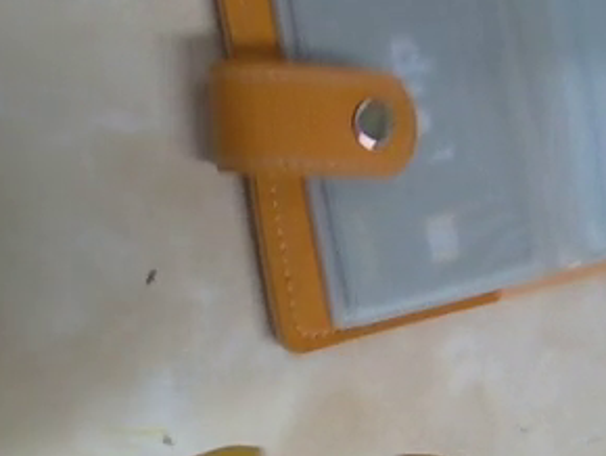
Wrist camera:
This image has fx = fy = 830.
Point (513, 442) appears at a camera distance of 203 mm.
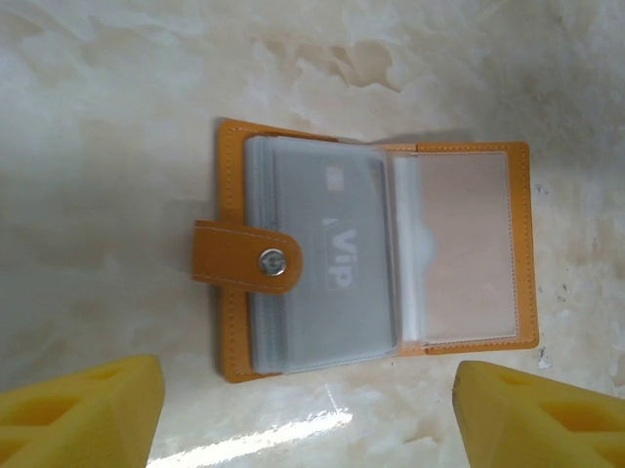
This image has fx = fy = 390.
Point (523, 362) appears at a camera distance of 237 mm.
